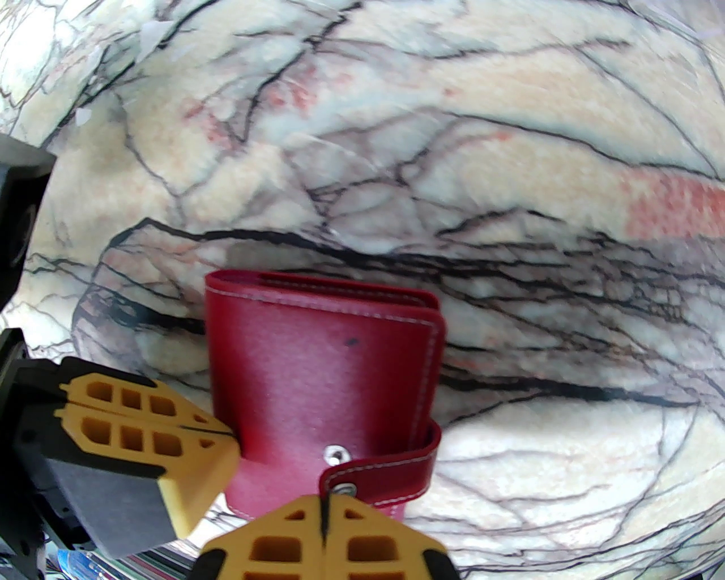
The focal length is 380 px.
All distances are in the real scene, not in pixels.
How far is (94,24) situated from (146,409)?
0.197 m

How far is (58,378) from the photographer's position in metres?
0.102

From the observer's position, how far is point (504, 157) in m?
0.094

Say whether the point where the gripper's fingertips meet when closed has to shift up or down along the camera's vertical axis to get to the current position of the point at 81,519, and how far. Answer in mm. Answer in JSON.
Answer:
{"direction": "down", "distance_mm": 21}

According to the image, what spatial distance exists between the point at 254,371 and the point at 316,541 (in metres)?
0.061

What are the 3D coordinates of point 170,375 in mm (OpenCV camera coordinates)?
(-68, 36, 153)

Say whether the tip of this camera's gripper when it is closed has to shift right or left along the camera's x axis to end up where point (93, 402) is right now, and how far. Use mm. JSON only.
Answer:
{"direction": "left", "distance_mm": 78}

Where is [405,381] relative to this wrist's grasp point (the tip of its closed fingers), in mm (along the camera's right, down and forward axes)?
(19, -25, 10)

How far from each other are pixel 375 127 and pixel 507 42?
0.170 ft

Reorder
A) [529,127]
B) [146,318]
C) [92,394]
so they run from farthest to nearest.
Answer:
[146,318], [92,394], [529,127]

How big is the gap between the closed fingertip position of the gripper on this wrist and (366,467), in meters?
0.009

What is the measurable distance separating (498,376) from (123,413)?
0.120m

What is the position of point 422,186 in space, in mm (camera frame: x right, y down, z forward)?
(27, -30, 103)

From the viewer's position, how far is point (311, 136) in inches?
4.36

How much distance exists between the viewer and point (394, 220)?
108mm

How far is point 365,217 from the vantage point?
11.1cm

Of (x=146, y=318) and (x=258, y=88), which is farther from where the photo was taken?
(x=146, y=318)

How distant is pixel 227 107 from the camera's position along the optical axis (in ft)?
0.386

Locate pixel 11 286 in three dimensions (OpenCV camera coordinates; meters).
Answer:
(-0.093, -0.002, 0.081)

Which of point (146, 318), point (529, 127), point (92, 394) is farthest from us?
point (146, 318)

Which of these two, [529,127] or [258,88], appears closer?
[529,127]

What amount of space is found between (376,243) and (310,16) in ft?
0.266

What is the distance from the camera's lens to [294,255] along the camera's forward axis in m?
0.121

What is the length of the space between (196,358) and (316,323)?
0.219 feet

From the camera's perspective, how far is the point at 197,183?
12.8 centimetres

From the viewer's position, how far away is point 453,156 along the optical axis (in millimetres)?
98

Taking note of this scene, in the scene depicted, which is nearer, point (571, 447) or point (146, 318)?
point (571, 447)
